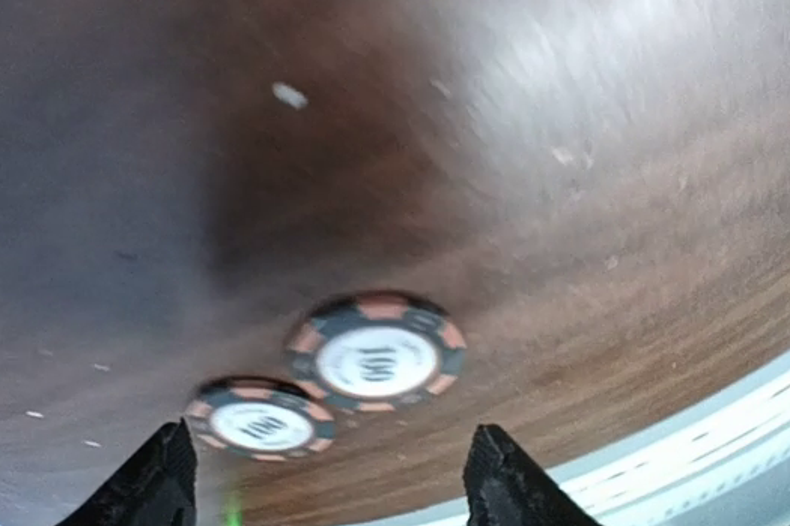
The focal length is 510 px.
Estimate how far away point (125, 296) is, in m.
0.106
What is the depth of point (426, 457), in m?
0.147
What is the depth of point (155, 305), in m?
0.108
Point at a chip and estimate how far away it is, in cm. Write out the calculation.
Location: (373, 352)
Edge pixels: (290, 361), (464, 342)
Span in the image = sqrt((464 - 290)^2 + (361 - 342)^2) = 175 px
Physical span: about 4.1 cm
Distance from the camera = focal length * physical span / span in the image = 510 * 4.1 / 175 = 11.9 cm
